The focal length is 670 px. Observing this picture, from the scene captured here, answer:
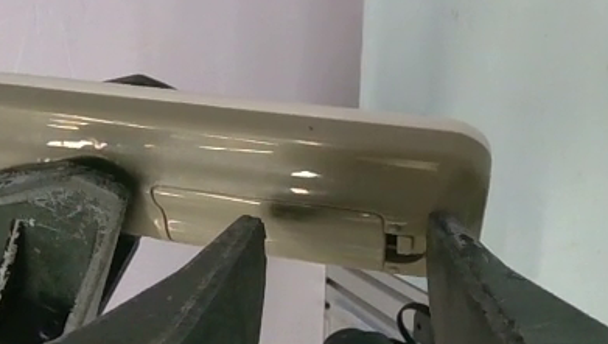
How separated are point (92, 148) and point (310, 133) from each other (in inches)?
2.10

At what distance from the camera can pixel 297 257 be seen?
0.163m

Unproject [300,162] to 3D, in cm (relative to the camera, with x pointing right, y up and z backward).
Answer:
(0.0, 0.2, -14.4)

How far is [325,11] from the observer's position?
29.45 inches

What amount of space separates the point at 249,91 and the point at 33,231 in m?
0.570

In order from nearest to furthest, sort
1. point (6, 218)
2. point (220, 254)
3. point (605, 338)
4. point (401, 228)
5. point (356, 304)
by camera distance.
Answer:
point (605, 338) → point (220, 254) → point (401, 228) → point (6, 218) → point (356, 304)

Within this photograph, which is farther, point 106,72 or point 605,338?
point 106,72

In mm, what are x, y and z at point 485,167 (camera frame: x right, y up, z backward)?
(38, 1, -137)

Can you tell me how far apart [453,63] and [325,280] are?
34.7cm

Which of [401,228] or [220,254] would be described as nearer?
[220,254]

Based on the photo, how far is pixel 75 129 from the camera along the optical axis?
0.157 meters

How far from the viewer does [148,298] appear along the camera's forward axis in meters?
0.100

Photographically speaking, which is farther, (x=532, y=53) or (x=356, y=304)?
(x=356, y=304)

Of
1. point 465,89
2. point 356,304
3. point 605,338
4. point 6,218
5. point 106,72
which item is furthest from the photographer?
point 356,304

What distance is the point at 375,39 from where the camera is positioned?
673 millimetres

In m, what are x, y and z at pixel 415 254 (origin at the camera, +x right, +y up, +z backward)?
(0.026, -0.019, -0.153)

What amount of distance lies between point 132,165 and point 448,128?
73 mm

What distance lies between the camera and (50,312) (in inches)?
7.44

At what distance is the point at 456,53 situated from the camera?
541 mm

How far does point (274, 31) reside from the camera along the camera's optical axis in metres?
0.732

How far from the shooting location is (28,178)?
0.527 feet

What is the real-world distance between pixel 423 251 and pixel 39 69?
0.589 meters

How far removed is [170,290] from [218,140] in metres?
0.051
